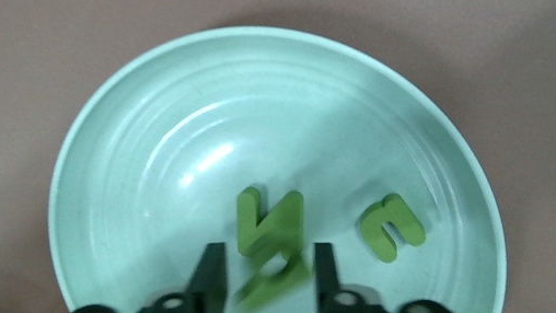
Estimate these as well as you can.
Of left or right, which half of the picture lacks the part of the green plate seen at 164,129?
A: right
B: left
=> A
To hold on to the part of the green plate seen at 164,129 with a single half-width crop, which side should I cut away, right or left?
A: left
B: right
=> B
